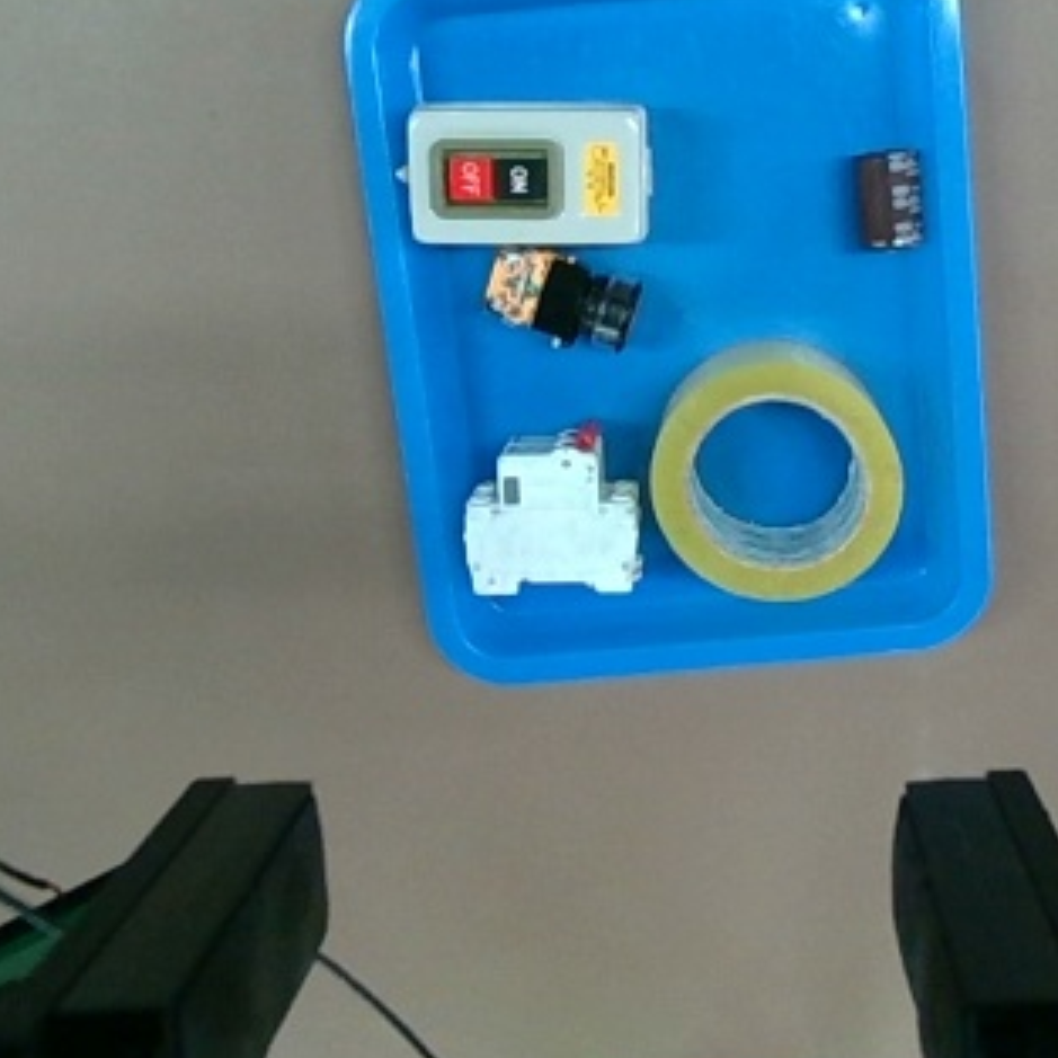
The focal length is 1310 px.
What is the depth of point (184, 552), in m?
0.64
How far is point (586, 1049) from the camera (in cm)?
69.7
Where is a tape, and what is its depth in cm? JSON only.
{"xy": [755, 559], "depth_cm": 59.5}
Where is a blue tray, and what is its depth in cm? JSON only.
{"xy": [785, 49], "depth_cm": 58.9}
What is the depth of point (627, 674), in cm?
62.0
